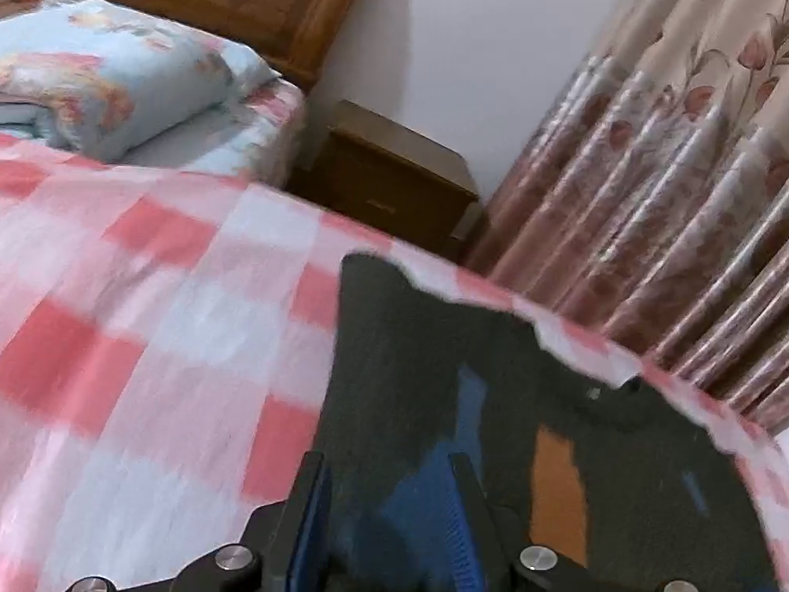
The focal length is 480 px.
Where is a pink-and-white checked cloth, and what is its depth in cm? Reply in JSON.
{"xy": [39, 368], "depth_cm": 14.4}
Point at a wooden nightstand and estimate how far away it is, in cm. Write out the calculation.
Pixel: (393, 179)
Edges: (322, 148), (466, 209)
Span in pixels = sqrt((466 - 322)^2 + (209 - 148)^2) = 156 px
True span ≈ 44.1 cm
Distance from the camera = focal length * true span / span in pixels = 480 * 44.1 / 156 = 135.7 cm
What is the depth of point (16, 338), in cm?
14.7
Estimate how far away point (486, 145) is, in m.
1.541
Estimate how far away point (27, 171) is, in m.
0.210
